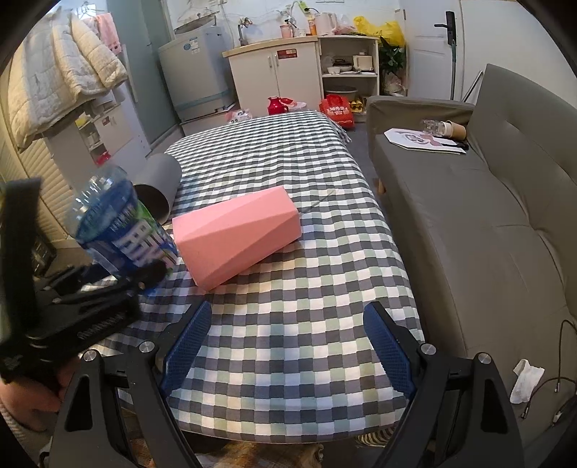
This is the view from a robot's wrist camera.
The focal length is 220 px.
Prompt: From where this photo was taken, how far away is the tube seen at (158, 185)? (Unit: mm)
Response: 229 millimetres

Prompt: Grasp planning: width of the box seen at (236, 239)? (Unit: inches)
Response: 2.2 inches

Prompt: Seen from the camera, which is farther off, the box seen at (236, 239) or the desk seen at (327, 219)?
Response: The desk

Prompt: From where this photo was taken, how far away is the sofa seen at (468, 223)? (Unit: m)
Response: 0.431 metres

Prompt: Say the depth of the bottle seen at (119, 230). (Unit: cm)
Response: 12.8 centimetres

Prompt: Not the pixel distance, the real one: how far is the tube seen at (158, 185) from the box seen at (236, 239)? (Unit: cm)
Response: 15.2 centimetres

